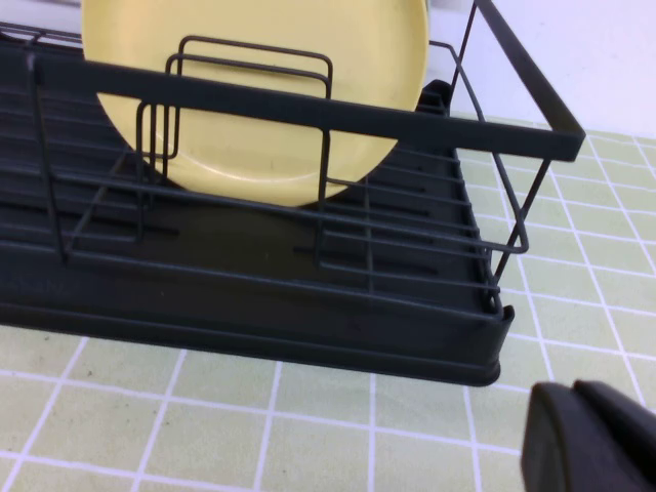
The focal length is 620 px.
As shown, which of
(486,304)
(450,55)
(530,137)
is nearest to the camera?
(530,137)

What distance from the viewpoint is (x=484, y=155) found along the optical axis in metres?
0.604

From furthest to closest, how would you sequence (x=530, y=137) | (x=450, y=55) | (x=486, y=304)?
(x=450, y=55), (x=486, y=304), (x=530, y=137)

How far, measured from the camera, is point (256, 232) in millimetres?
413

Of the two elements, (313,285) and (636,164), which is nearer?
(313,285)

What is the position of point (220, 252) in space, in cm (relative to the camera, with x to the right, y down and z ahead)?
(-6.5, -0.4, 38.7)

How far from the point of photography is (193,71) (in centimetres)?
40.8

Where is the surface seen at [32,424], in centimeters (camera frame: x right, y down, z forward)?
(-14.0, 7.9, 30.0)

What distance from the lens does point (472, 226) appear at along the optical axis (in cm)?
43.3

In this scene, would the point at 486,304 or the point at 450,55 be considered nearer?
the point at 486,304

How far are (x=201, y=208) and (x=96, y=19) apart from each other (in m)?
0.129

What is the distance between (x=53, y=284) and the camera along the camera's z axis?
1.107 feet

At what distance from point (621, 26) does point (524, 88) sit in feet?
0.346

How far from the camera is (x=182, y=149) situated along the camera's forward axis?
43.1 centimetres

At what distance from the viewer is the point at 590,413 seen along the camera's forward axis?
0.100m

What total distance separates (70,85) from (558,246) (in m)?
0.384

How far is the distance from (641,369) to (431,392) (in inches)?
6.01

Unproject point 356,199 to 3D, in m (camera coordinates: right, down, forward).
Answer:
(0.023, -0.045, 0.466)

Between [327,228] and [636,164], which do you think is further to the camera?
[636,164]

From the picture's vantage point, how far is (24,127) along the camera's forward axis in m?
0.461

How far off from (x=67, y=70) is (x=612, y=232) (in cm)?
45.0

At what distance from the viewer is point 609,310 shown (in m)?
0.451

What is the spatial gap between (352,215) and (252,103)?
0.620ft
